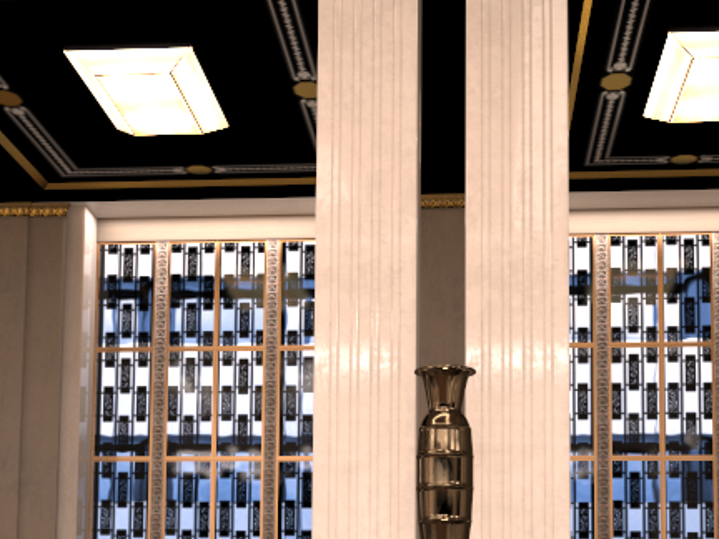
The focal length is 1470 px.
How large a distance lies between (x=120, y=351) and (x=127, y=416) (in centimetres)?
80

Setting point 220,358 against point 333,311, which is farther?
point 220,358

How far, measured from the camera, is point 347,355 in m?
10.1

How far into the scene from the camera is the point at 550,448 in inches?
385

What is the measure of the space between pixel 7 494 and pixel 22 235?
3.10 m

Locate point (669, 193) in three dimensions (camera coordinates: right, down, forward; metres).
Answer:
(3.55, -0.84, 17.18)

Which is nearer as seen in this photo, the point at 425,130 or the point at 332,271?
the point at 332,271

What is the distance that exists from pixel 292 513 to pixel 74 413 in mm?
2816

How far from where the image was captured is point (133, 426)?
692 inches

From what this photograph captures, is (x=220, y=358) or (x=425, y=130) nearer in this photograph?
(x=425, y=130)

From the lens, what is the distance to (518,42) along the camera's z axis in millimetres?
10520

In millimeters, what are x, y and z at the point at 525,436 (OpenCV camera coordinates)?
(1113, 1121, 9819)

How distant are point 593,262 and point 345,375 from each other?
815 cm

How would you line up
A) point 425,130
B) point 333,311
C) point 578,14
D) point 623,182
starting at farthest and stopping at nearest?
point 623,182
point 425,130
point 578,14
point 333,311

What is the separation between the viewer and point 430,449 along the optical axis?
8.45 metres

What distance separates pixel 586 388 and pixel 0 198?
7.24 metres

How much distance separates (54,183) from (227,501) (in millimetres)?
4234

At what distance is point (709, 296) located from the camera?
57.1ft

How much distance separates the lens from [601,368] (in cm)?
1728

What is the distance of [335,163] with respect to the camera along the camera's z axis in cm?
1040

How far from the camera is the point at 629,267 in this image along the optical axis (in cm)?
1757

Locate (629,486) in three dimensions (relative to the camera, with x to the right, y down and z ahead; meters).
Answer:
(3.14, 2.51, 16.92)

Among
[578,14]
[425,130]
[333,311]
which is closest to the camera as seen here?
[333,311]
